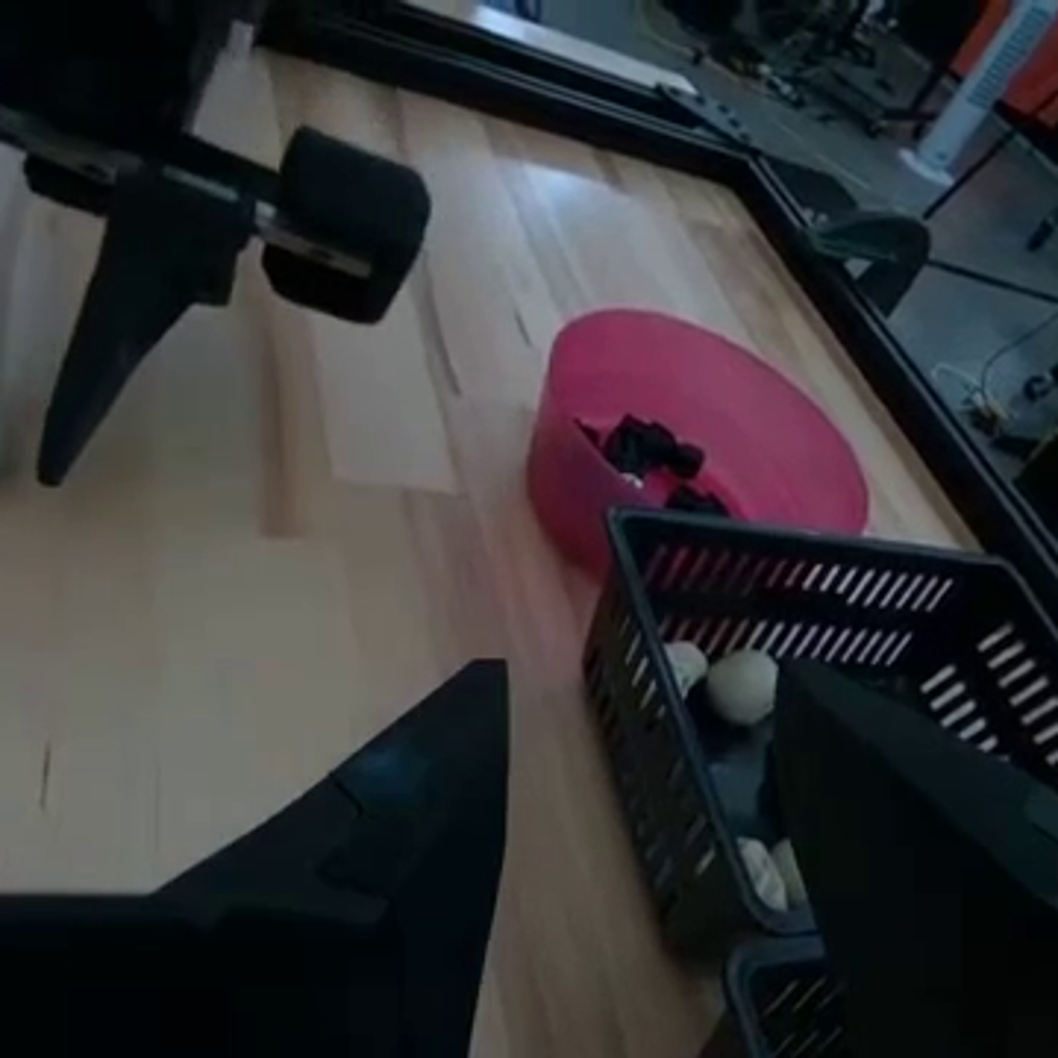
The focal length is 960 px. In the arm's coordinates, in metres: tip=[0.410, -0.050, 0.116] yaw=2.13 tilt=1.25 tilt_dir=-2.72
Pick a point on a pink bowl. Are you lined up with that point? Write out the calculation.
Pink bowl: pixel (639, 365)
Going straight down, the gripper lands: below the picture
Offset right in the picture ≈ 0.061 m
Offset up in the picture ≈ 0.247 m
Picture right, in the arm's axes = (cos(yaw), sin(yaw)) = (cos(2.13), sin(2.13)) = (-0.531, 0.848)
Picture up, in the arm's axes = (-sin(yaw), cos(yaw)) = (-0.848, -0.531)
Move = offset right × picture right + offset up × picture up = 0.061 × (-0.531, 0.848) + 0.247 × (-0.848, -0.531) = (-0.242, -0.079) m
New position = tip + move = (0.410, -0.050) + (-0.242, -0.079) = (0.168, -0.129) m
Length of the move = √((-0.242)² + (-0.079)²) = 0.255 m
Lined up (within 0.02 m)? 0.255 ≥ 0.02, so no
